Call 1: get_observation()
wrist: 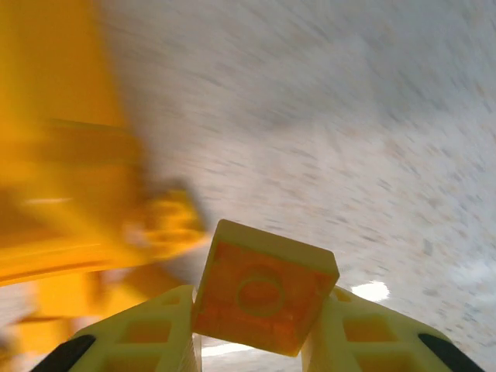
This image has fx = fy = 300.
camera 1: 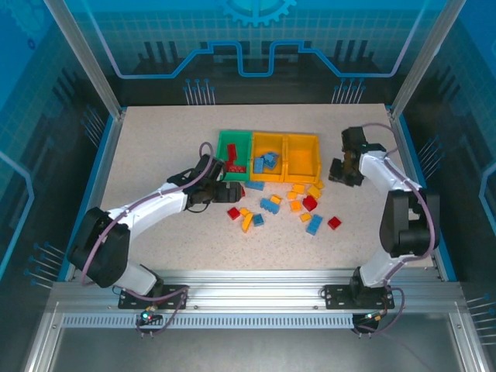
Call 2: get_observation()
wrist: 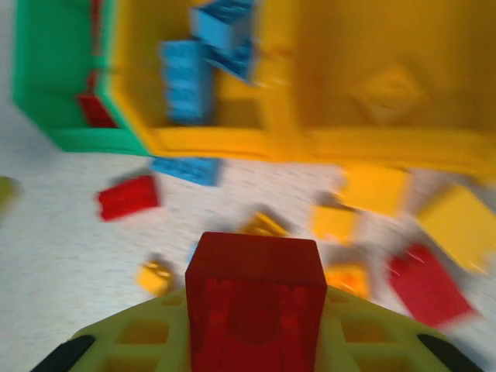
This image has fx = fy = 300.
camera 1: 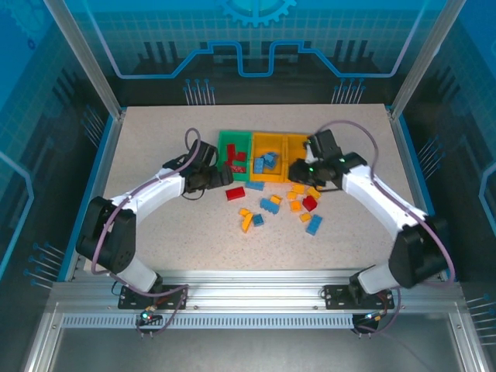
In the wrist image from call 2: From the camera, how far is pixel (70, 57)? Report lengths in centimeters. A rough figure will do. around 30 centimeters
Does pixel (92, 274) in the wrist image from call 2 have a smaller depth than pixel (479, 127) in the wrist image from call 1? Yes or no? no
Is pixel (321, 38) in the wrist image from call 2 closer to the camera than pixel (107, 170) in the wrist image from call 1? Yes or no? no
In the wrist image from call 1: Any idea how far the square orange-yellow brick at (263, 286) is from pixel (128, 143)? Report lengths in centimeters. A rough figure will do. around 12 centimeters
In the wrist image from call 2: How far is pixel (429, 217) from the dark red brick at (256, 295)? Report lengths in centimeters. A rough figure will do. around 15 centimeters
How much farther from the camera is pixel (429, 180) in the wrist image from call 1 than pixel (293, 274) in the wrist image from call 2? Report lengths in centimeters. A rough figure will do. 9 centimeters
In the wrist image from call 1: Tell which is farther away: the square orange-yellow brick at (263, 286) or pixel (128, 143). pixel (128, 143)
